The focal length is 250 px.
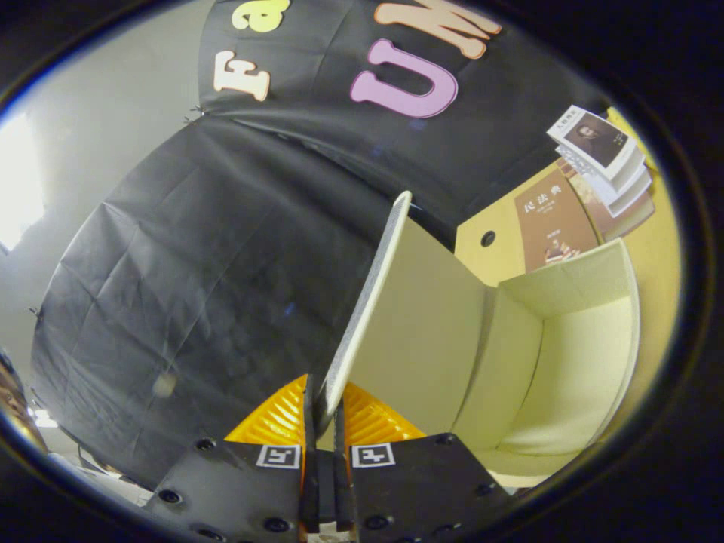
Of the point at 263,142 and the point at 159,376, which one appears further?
the point at 263,142

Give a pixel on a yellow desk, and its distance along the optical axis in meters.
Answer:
(496,219), 0.650 meters

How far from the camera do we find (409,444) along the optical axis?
0.206ft

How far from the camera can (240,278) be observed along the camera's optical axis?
667 millimetres

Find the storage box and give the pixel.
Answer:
(562, 354)

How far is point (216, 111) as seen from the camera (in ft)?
2.551

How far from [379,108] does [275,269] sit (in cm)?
71.6

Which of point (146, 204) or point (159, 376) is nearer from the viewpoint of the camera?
point (159, 376)

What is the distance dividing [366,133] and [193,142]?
0.736 m

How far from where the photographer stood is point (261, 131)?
0.830m

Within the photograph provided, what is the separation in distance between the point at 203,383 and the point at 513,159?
125.3 centimetres

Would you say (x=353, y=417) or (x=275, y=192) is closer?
(x=353, y=417)

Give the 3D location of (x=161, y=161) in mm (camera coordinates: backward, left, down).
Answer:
(-672, 796, -547)

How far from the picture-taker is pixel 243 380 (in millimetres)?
571

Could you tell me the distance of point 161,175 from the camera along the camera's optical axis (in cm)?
65.7

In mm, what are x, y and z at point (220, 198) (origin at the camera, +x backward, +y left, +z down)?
(-721, 476, -298)

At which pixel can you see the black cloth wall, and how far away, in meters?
[198, 287], 0.609 meters

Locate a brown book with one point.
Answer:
(550, 223)

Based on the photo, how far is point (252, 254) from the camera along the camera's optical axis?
704mm

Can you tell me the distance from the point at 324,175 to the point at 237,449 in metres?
0.945

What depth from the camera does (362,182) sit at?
2.973ft

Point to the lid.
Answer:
(365,301)
